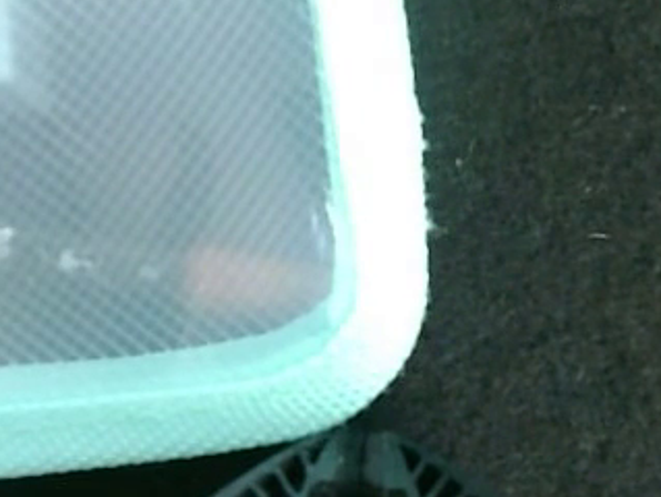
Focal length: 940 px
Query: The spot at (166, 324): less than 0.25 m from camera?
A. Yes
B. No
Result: A
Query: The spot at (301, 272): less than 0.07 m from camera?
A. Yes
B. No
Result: B
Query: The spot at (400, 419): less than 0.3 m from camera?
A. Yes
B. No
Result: A
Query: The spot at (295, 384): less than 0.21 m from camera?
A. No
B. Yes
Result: B
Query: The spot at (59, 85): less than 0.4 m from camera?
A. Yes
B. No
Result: A
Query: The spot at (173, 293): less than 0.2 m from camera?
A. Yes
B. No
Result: A
